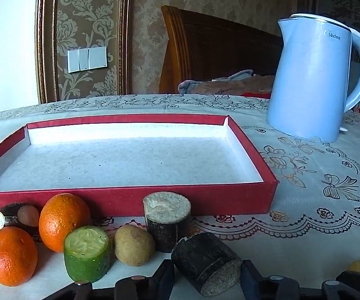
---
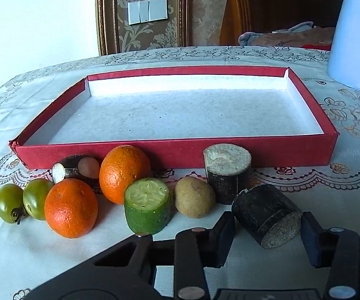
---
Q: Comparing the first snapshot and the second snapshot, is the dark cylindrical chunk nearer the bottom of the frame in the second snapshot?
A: no
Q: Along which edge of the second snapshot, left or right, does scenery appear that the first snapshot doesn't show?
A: left
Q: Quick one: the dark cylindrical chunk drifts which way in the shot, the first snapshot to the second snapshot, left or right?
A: right
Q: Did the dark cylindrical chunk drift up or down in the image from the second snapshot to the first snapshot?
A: down
